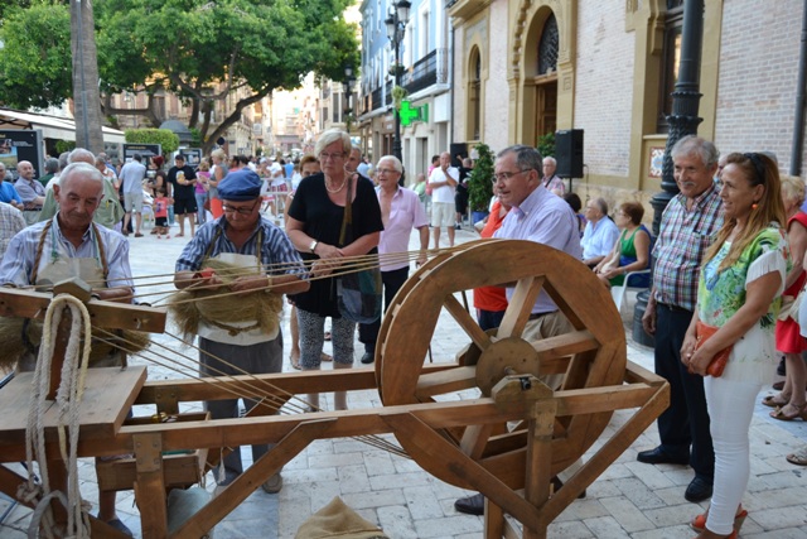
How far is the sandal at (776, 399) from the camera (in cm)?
409.7
